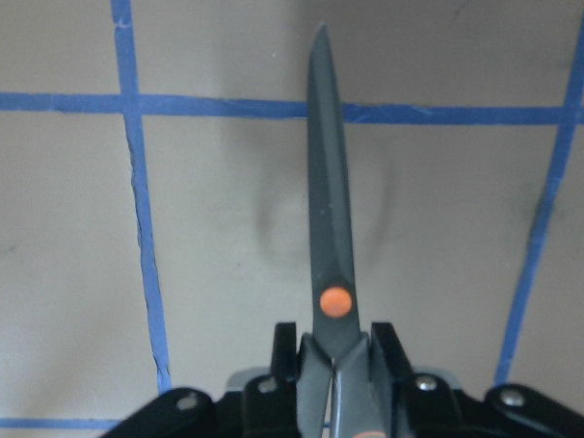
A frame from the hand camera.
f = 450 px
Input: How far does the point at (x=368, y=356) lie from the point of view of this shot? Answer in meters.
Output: About 0.153 m
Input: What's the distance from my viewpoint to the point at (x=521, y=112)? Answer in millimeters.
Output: About 247 mm
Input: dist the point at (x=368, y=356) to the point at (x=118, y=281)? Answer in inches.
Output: About 7.5 in
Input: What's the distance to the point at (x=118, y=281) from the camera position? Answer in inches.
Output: About 11.3 in
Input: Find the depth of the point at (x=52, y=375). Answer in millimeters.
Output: About 313 mm
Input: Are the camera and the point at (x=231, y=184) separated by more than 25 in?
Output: No
